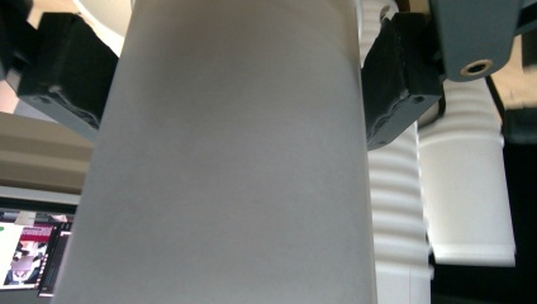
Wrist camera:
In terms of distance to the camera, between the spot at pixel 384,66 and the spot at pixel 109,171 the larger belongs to the spot at pixel 384,66.
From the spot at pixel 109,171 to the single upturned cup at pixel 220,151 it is 2 cm.
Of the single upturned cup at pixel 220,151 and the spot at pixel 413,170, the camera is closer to the single upturned cup at pixel 220,151.
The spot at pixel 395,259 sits 17 cm from the camera.
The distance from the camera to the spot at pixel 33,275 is 151 cm.
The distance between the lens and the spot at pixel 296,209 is 5 cm.
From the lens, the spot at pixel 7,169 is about 127 cm away.
